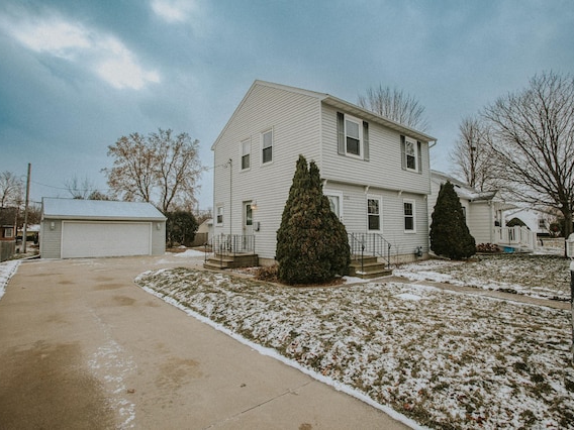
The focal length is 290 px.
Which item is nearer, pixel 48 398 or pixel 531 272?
pixel 48 398

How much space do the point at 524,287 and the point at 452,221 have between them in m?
5.81

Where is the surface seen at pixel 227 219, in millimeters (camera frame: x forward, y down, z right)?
(13529, 210, -2681)

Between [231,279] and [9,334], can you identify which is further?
[231,279]

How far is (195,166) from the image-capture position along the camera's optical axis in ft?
102

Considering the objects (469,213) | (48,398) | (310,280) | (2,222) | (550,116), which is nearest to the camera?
(48,398)

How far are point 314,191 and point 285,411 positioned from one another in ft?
19.9

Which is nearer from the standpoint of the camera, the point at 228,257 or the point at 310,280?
the point at 310,280

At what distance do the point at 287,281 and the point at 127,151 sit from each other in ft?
89.0

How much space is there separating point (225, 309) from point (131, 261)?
40.9 feet

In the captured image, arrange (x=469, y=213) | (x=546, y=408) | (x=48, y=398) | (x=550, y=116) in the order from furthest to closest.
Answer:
1. (x=469, y=213)
2. (x=550, y=116)
3. (x=48, y=398)
4. (x=546, y=408)

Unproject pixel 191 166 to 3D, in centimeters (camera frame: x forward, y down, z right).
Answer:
(3101, -510, -990)

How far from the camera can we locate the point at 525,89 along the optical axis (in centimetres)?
1403

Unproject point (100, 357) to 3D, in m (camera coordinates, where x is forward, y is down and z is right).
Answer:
(3.75, 1.78, -2.31)

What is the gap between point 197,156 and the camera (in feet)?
103

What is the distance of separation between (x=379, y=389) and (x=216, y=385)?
1.62 m

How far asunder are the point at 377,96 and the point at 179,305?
74.3 ft

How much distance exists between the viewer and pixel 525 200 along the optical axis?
14064 mm

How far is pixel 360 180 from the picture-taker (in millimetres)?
10668

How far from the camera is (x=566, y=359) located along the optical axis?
297 centimetres

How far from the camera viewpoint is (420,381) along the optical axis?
2.82 meters

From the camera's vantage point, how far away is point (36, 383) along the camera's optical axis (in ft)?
10.3

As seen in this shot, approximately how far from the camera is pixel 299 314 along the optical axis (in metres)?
4.82
